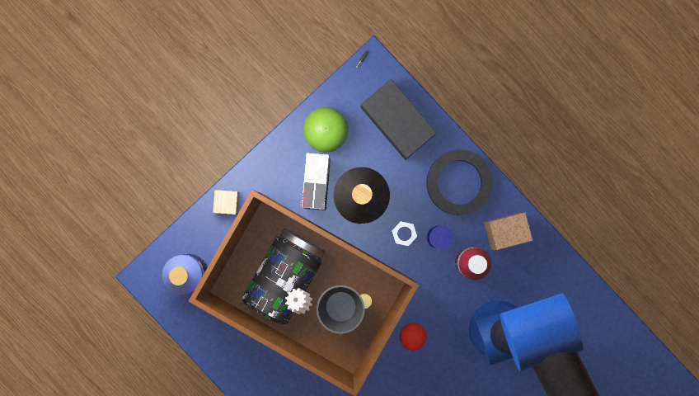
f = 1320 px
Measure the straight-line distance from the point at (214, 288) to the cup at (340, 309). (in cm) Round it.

22 centimeters

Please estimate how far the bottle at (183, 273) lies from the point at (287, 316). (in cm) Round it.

20 centimeters

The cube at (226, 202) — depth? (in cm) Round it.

224 centimeters

